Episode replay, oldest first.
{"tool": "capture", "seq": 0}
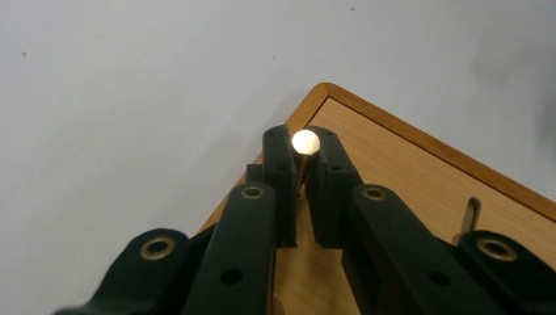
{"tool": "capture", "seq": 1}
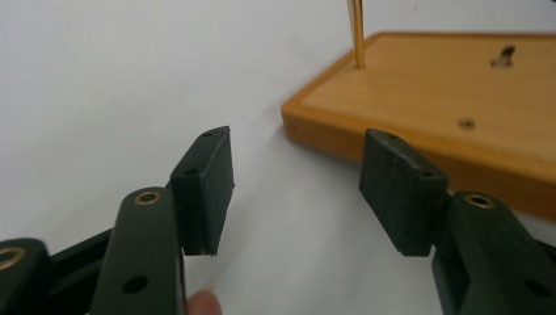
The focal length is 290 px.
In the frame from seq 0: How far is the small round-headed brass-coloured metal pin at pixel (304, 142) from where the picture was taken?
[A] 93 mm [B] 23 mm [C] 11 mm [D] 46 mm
A
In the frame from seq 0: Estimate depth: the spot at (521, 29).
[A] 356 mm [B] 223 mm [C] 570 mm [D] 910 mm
B
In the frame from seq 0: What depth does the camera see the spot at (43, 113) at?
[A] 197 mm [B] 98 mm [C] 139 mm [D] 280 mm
C
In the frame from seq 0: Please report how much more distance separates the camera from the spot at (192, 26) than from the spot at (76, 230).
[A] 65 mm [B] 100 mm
A
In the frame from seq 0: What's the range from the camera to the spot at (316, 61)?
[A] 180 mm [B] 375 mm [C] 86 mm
A
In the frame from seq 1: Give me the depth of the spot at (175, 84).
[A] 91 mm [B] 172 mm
B
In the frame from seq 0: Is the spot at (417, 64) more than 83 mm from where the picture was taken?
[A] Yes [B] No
A
